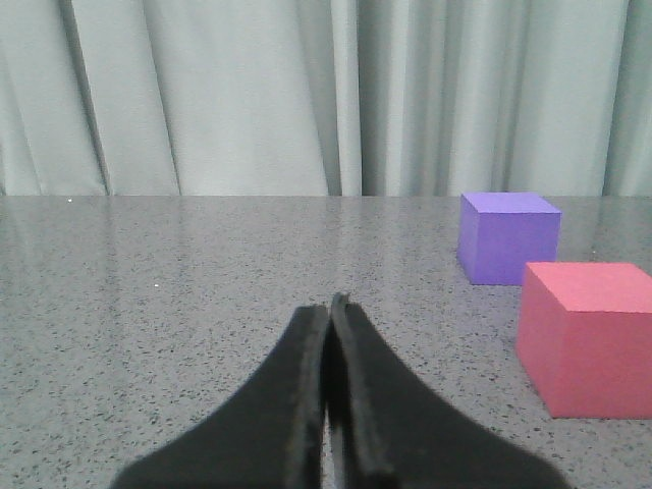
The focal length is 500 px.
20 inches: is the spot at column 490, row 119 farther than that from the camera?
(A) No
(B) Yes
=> B
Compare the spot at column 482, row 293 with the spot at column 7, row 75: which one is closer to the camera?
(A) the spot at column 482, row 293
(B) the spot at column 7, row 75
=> A
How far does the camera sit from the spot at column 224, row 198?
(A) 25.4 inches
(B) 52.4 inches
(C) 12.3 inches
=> A
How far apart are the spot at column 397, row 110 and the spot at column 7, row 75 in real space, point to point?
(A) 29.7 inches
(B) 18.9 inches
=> B
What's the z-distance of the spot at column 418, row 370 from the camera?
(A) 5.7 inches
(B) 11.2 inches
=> B
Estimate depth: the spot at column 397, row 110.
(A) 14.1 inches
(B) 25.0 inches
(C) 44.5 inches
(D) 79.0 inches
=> B
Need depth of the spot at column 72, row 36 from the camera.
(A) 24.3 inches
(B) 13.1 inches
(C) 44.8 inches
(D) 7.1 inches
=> A
